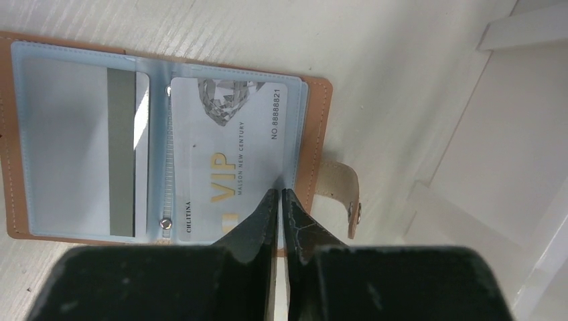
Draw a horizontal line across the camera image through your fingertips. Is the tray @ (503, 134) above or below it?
above
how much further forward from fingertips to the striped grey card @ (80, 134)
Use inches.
0.6 in
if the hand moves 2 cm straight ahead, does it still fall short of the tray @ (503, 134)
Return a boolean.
false
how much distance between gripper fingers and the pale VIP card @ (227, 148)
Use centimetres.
3.5 cm
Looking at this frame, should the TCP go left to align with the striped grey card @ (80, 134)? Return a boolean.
true
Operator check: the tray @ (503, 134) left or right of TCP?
right
